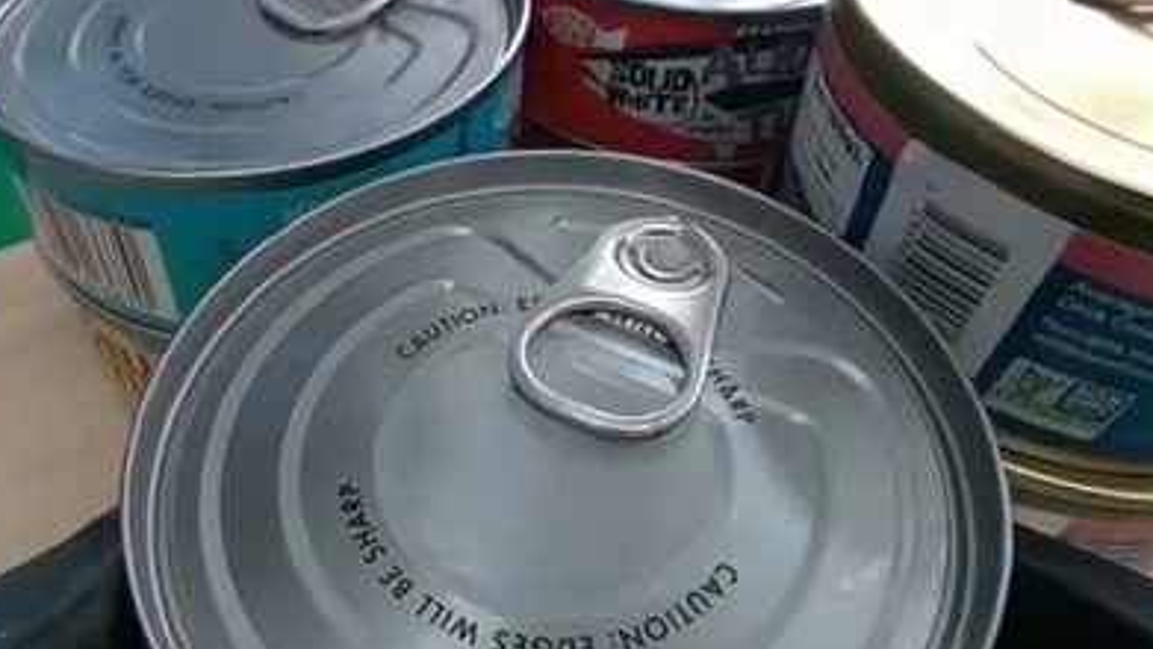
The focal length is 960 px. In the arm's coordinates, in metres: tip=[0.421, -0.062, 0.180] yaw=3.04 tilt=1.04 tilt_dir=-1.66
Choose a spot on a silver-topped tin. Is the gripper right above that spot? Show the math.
Silver-topped tin: at (567, 523)
Going straight down, the gripper lands at: (568, 554)
Gap right in the picture ≈ -0.002 m
Gap up in the picture ≈ -0.010 m (measured in the arm's xy plane; from this camera angle, the point appears above the landing spot)
Picture right, in the arm's axes = (cos(yaw), sin(yaw)) = (cos(3.04), sin(3.04)) = (-0.995, 0.101)
Picture up, in the arm's axes = (-sin(yaw), cos(yaw)) = (-0.101, -0.995)
Move = gap right × picture right + gap up × picture up = -0.002 × (-0.995, 0.101) + (-0.010) × (-0.101, -0.995) = (0.003, 0.010) m
Goal = tip + move = (0.421, -0.062) + (0.003, 0.010) = (0.424, -0.052) m
Distance to move = √(0.003² + 0.010²) = 0.010 m
Lined up (within 0.02 m)? 0.010 < 0.02, so yes
